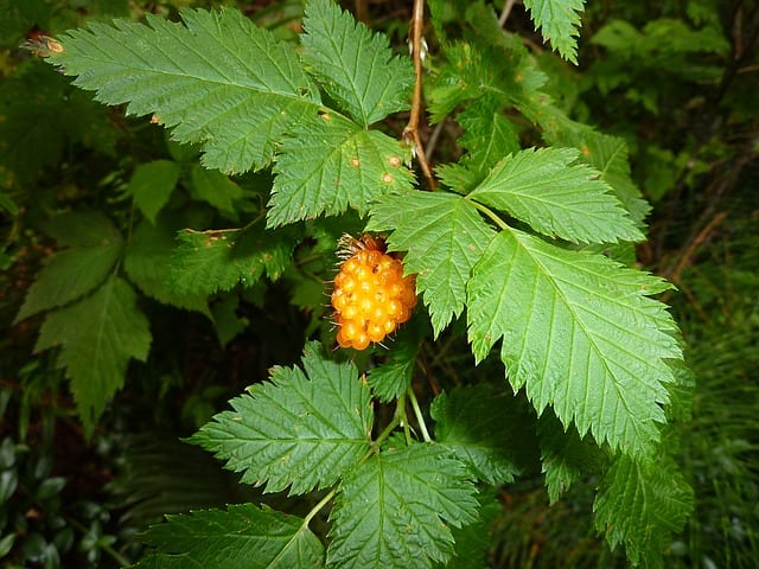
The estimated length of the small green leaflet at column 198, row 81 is 5.9 cm.
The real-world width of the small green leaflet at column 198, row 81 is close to 3.0 cm.
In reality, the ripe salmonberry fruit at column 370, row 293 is 1.8 cm wide.
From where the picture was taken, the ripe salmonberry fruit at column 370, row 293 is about 17.1 cm away.
